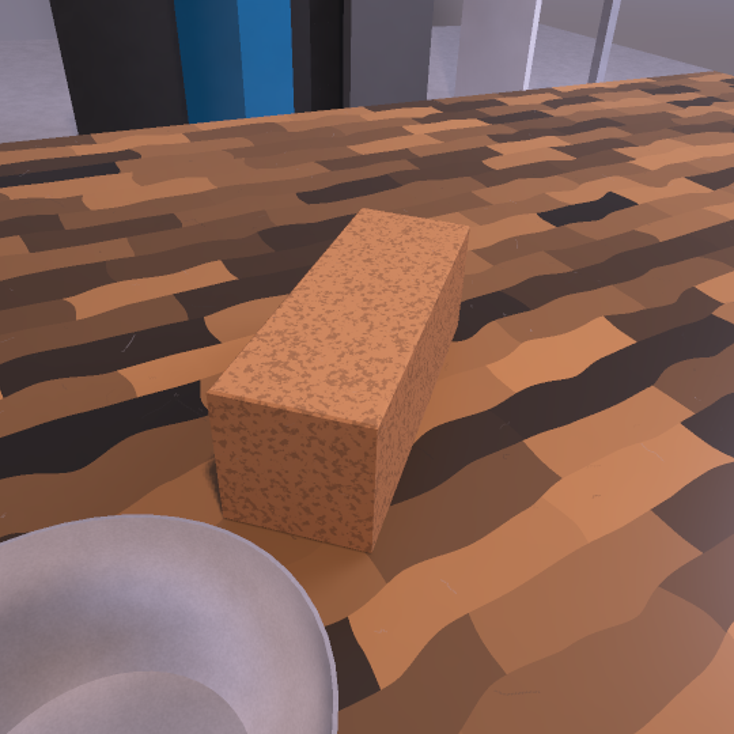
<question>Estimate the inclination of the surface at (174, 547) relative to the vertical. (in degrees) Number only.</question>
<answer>7</answer>
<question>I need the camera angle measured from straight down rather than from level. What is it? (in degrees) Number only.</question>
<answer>54</answer>
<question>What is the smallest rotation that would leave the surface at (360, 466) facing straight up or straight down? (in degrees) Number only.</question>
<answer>90</answer>
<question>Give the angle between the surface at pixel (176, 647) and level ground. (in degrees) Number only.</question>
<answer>46</answer>
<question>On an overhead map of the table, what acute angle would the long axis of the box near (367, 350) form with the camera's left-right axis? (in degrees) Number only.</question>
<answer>73</answer>
